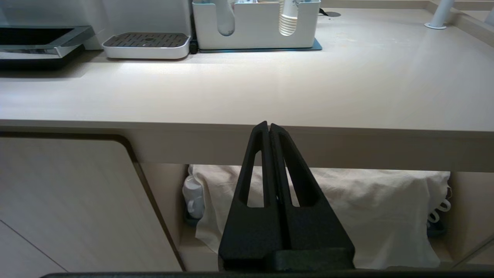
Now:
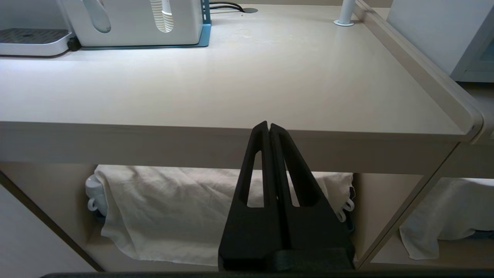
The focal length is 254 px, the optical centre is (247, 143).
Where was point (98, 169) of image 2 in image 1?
[196, 170]
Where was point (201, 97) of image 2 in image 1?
[357, 99]
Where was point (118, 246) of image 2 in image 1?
[211, 248]
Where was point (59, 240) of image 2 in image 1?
[164, 241]
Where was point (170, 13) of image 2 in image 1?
[294, 17]
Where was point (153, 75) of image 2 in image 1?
[292, 77]
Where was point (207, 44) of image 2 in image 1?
[320, 48]
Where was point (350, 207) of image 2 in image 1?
[446, 208]
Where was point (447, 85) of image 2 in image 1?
out of view
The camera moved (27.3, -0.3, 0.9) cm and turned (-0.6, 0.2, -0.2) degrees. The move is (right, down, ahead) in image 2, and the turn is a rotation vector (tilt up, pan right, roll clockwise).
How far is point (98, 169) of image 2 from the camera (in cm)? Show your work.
In image 1: (196, 170)
Lens distortion: small
Corrected for the turn = (196, 170) rotated by (0.6, -0.2, 0.2) degrees = (195, 167)
Shift in x = 195 − 98 = 97 px
Pixels from centre = 195 − 247 = -52 px
Depth = (focal length × move right − pixels from centre × move ahead) / shift = (254 × 27.3 − (-52) × 0.9) / 97 = (6934.2 − (-46.8)) / 97 = 6981 / 97 = 72.0 cm
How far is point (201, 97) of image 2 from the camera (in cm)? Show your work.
In image 1: (357, 99)
Lens distortion: small
Corrected for the turn = (357, 99) rotated by (0.6, -0.2, 0.2) degrees = (356, 97)
Shift in x = 356 − 201 = 155 px
Pixels from centre = 356 − 247 = 109 px
Depth = (focal length × move right − pixels from centre × move ahead) / shift = (254 × 27.3 − 109 × 0.9) / 155 = (6934.2 − 98.1) / 155 = 6836.1 / 155 = 44.1 cm
